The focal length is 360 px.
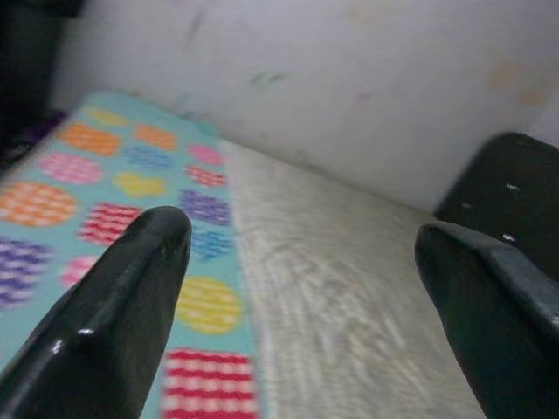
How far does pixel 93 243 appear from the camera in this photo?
59.6cm

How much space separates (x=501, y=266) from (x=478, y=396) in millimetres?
28

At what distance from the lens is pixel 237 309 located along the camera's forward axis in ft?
2.030

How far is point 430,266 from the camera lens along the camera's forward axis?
0.094 m

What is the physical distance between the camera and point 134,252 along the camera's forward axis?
7.2 centimetres

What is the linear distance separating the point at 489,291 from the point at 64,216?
695 mm

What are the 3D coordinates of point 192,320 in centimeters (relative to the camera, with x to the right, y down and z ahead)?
(-14.2, 17.3, 55.2)

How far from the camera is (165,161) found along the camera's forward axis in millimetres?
954

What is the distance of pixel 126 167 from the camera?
2.763 ft

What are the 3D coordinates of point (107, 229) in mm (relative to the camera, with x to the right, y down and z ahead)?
(-319, 35, 640)

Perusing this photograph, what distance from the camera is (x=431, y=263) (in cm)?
9.3

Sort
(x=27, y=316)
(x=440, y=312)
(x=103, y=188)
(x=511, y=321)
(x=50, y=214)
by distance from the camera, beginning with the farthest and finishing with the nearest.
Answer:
1. (x=103, y=188)
2. (x=50, y=214)
3. (x=27, y=316)
4. (x=440, y=312)
5. (x=511, y=321)

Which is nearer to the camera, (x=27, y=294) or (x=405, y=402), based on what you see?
(x=27, y=294)

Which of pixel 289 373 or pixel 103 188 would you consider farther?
pixel 103 188

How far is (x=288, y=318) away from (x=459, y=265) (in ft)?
2.018

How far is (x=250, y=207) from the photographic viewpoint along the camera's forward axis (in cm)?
97.4

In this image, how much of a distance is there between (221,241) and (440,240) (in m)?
0.709

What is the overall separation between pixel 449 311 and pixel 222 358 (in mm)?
493

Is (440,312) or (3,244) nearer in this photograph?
(440,312)

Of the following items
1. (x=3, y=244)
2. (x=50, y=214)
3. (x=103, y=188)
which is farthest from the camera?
(x=103, y=188)

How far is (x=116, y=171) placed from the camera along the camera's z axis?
809 millimetres

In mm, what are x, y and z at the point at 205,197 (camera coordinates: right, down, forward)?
(-199, -31, 905)

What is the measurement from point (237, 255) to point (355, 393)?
1.139ft
